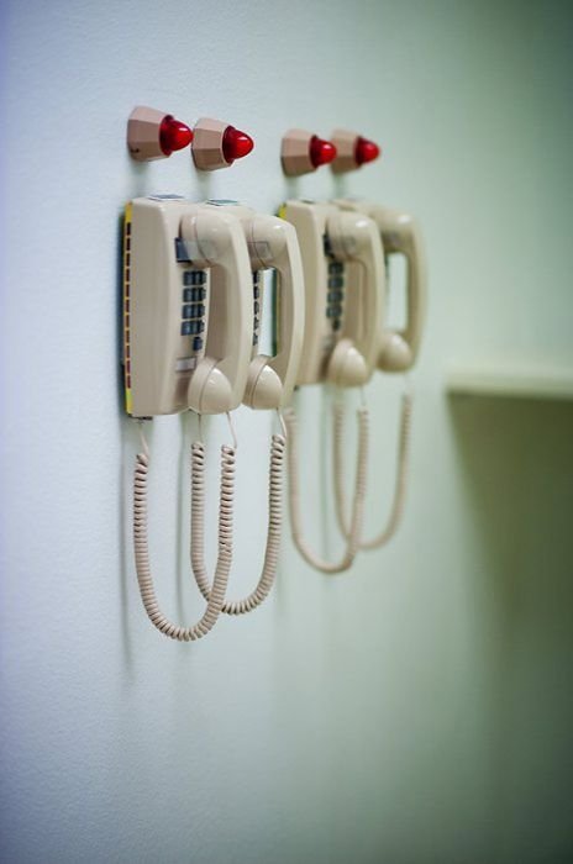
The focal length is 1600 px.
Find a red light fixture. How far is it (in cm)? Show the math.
Location: (154, 133)
Edges: (127, 131), (192, 137)
Apparent span = sqrt((192 - 127)^2 + (137 - 131)^2) = 65 px
True span: about 6.3 cm
Distance = focal length * true span / apparent span = 1600 * 6.3 / 65 = 155.1 cm
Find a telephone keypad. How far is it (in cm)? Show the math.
Location: (194, 306)
Edges: (194, 270), (194, 351)
Apparent span = 351 - 270 = 81 px
True span: about 7.9 cm
Distance = focal length * true span / apparent span = 1600 * 7.9 / 81 = 156.0 cm
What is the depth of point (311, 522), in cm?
196.4
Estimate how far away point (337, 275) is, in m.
1.848
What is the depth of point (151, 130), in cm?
156.4
